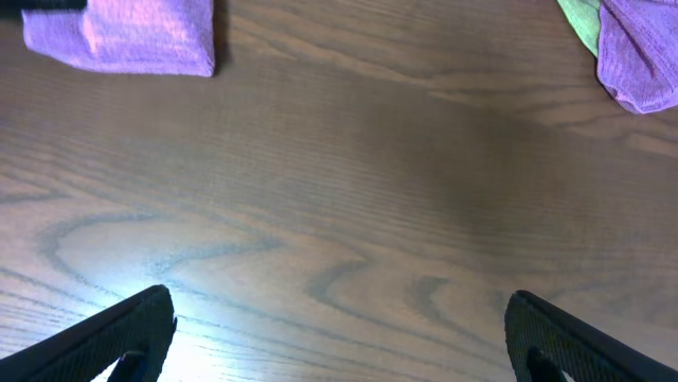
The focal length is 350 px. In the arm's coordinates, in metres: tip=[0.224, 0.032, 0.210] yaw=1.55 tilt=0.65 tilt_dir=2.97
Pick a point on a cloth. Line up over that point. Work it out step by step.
Cloth: pixel (128, 36)
Going straight down, the gripper lands at: (308, 280)
Gap right in the image ≈ -0.166 m
Gap up in the image ≈ 0.209 m
Image right, in the arm's axes = (cos(yaw), sin(yaw)) = (cos(1.55), sin(1.55)) = (0.021, 1.000)
Image up, in the arm's axes = (-sin(yaw), cos(yaw)) = (-1.000, 0.021)
Move = gap right * image right + gap up * image up = -0.166 * (0.021, 1.000) + 0.209 * (-1.000, 0.021) = (-0.212, -0.162) m
Goal = tip + move = (0.224, 0.032) + (-0.212, -0.162) = (0.012, -0.130) m
Distance to move = sqrt((-0.212)^2 + (-0.162)^2) = 0.267 m
Lined up to begin with (within 0.02 m)? 0.267 >= 0.02, so no
